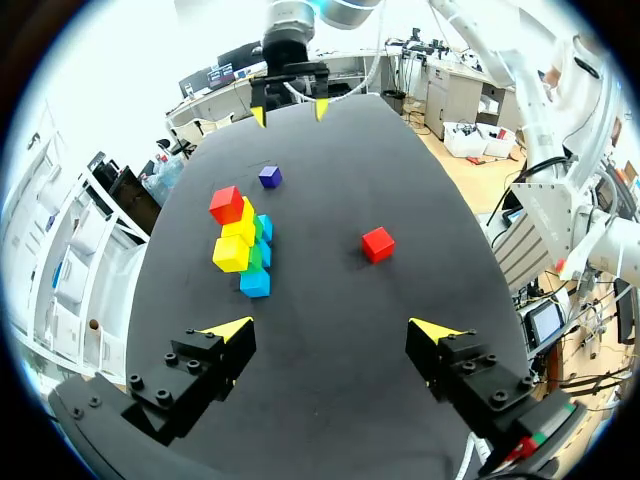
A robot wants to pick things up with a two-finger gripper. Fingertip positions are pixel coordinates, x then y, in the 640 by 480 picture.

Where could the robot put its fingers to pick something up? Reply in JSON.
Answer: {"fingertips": [[255, 185], [288, 176]]}

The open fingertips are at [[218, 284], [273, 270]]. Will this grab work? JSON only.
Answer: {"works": false, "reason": "off_balance"}

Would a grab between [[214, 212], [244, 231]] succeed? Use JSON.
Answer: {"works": true}

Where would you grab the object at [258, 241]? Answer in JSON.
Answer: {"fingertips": [[209, 224], [261, 206]]}

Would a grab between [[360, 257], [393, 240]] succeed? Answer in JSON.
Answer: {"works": true}

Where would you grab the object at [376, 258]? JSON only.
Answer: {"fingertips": [[359, 260], [391, 234]]}

